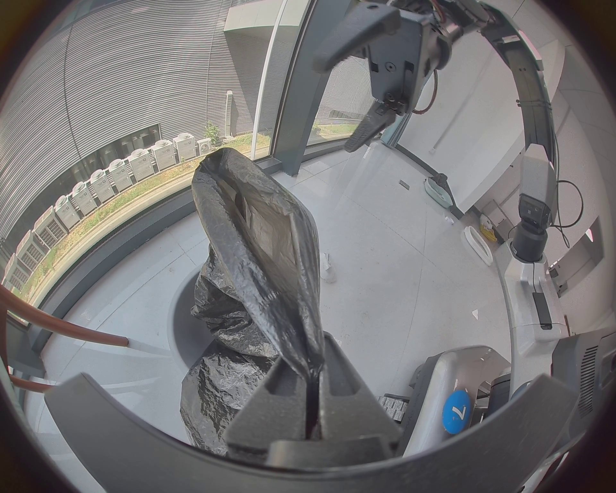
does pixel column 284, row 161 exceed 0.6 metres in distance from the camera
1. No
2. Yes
2.
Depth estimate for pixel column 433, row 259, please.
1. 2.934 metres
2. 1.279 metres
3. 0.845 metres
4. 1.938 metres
3.
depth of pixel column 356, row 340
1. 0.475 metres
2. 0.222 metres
1.
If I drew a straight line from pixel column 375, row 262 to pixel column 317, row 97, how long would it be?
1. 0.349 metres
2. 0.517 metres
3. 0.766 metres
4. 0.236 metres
3.
